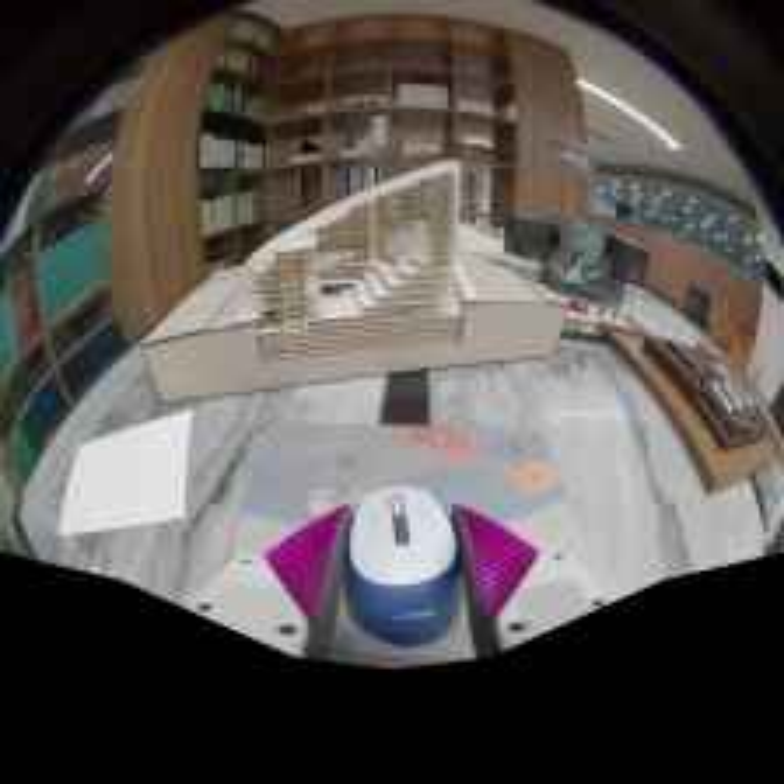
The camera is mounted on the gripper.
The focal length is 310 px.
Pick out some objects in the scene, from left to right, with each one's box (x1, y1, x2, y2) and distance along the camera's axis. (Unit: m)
white architectural model: [144, 161, 567, 402]; 0.325 m
floral mouse pad: [231, 424, 592, 665]; 0.237 m
black computer monitor: [504, 217, 560, 262]; 0.567 m
black computer monitor: [606, 234, 651, 284]; 0.453 m

